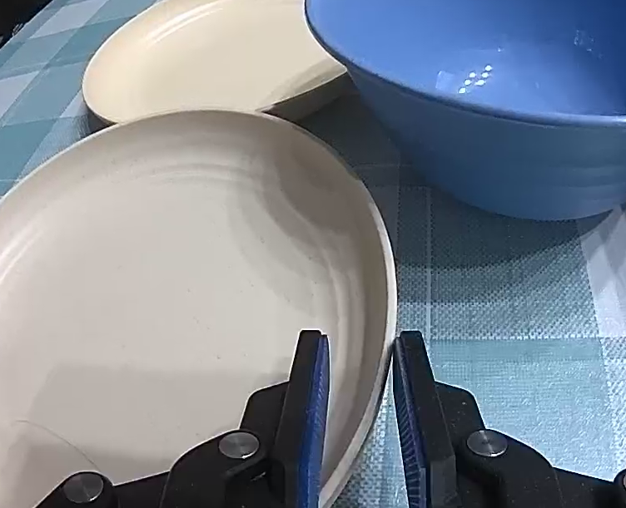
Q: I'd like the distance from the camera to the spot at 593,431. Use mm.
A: 137 millimeters
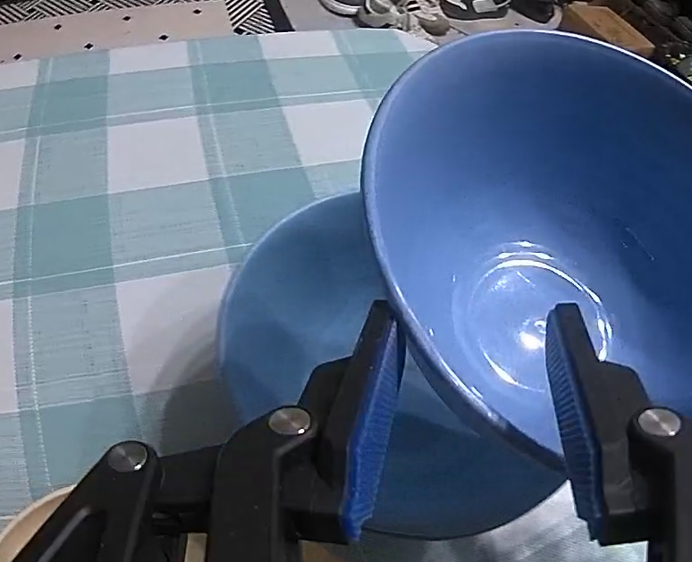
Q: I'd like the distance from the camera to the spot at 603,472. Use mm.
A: 69 millimeters
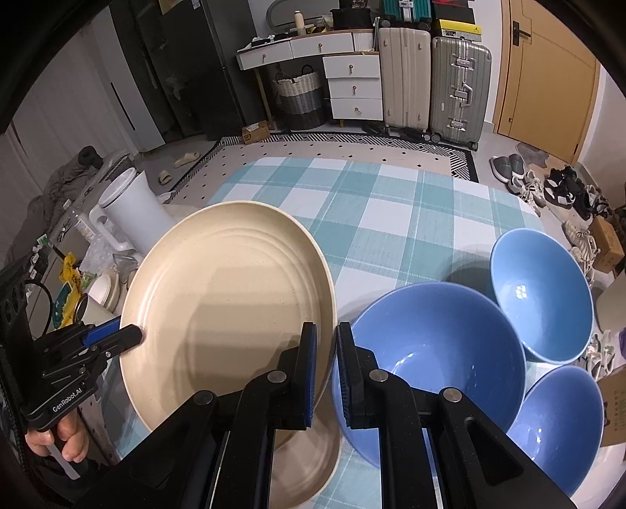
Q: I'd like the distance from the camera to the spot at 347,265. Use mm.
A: 328 millimeters
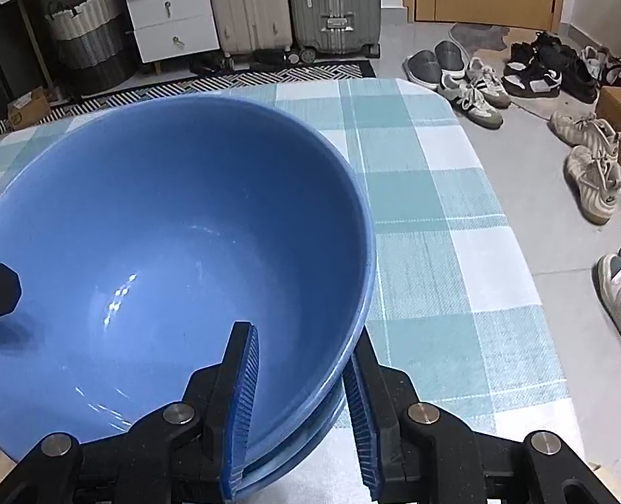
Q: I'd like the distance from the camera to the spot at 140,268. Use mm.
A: 201 millimeters
